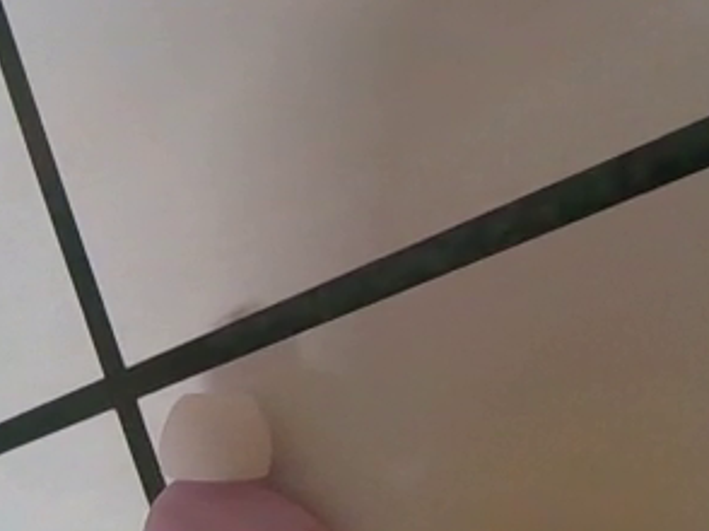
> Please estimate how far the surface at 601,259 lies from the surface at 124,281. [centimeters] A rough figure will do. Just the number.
6
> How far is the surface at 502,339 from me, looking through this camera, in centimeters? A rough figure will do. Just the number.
9
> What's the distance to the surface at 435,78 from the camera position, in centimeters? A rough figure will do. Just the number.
9
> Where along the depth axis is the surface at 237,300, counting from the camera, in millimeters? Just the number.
108
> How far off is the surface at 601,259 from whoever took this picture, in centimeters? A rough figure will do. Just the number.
9
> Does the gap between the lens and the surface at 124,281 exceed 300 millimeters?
no
